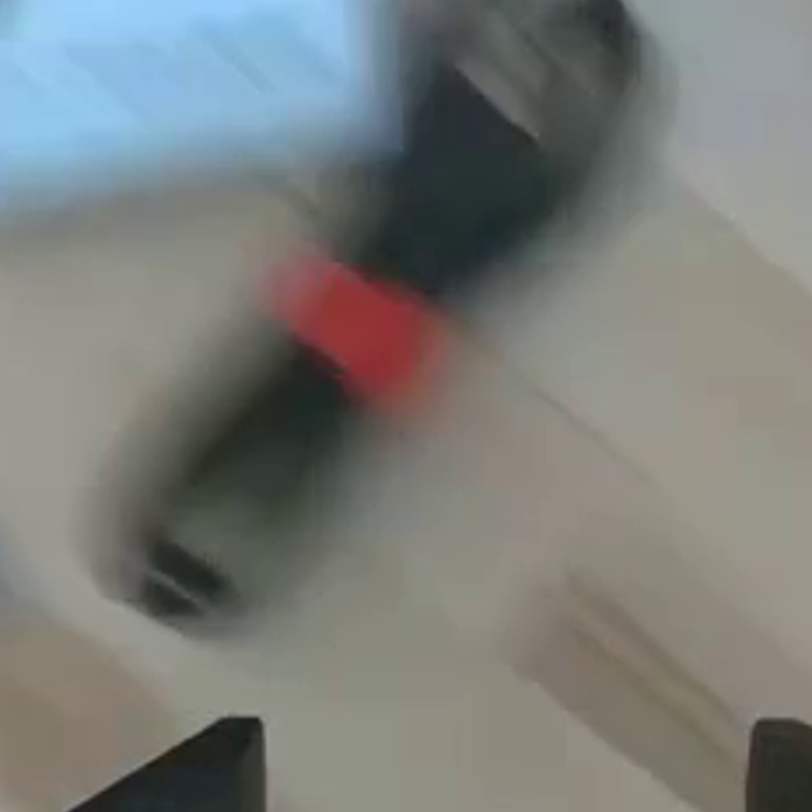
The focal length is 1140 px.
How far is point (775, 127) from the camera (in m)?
0.199
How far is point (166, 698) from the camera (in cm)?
22.8
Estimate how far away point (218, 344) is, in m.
0.215
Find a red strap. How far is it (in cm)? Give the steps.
Location: (365, 323)
Edges: (327, 356), (397, 287)
Span in pixels = √((397 − 327)² + (356 − 287)²) = 98 px
True span ≈ 1.6 cm
Distance from the camera = focal length × true span ÷ span in pixels = 1140 × 1.6 ÷ 98 = 18.6 cm
